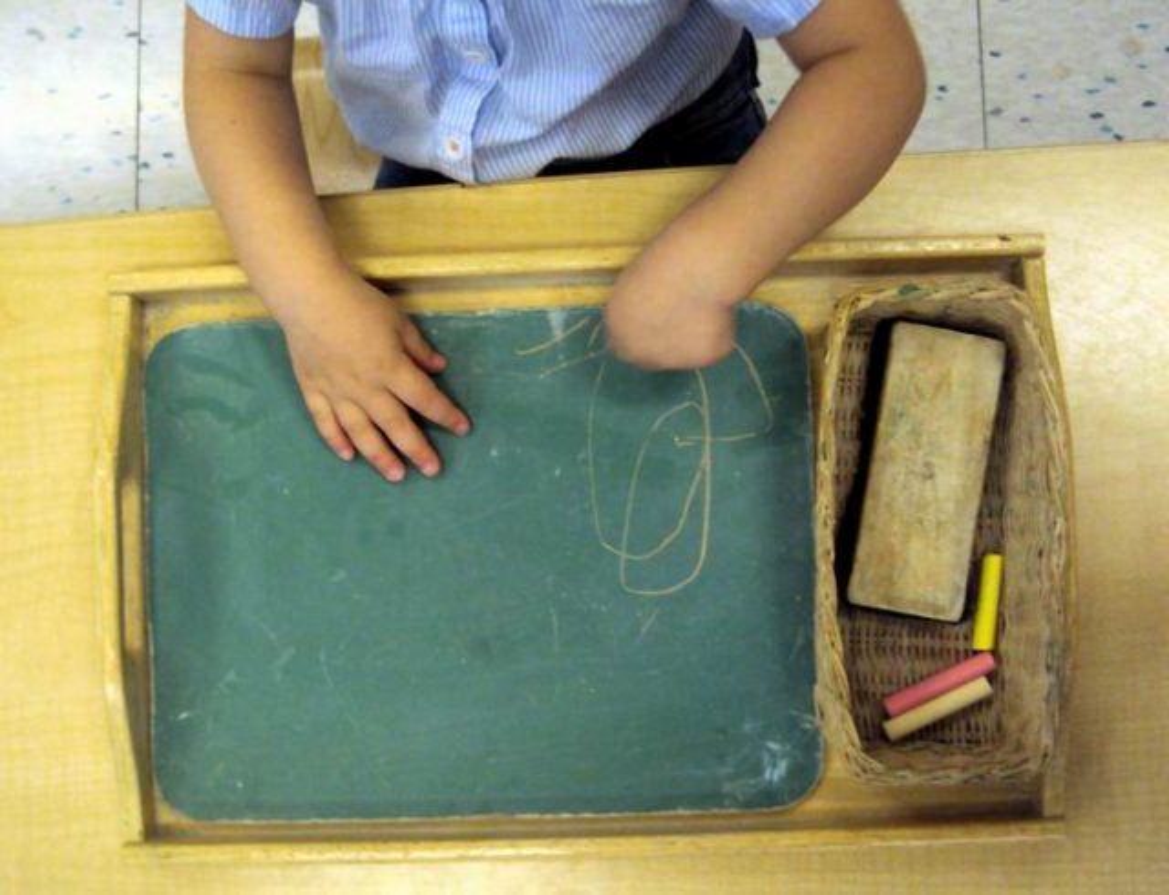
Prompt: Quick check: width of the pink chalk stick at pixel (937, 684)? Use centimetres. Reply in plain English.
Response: About 0.9 centimetres across.

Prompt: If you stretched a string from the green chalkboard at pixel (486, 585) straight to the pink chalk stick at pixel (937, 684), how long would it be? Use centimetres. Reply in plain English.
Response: Around 21.1 centimetres, point to point.

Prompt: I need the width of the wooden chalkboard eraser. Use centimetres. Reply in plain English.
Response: About 5.0 centimetres across.

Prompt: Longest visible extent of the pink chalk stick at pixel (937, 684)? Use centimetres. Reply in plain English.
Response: It measures roughly 5.4 centimetres.

